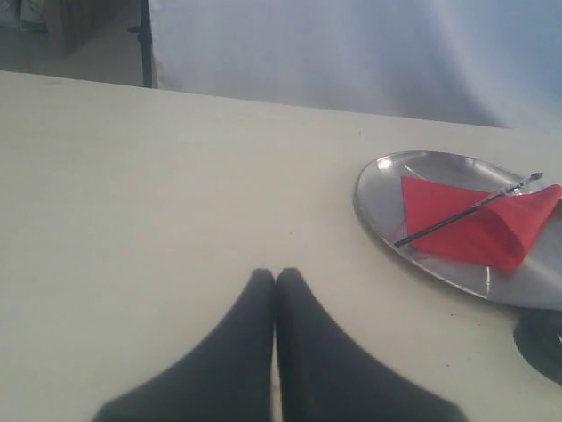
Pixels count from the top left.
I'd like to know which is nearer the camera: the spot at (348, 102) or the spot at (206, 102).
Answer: The spot at (206, 102)
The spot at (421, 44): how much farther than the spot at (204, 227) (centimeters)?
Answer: 53.6 centimeters
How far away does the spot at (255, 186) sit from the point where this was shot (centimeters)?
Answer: 47.9 centimeters
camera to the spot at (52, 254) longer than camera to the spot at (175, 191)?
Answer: No
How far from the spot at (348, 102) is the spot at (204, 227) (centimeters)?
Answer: 69.0 centimeters
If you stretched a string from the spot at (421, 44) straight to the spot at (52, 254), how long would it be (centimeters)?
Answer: 86.4 centimeters
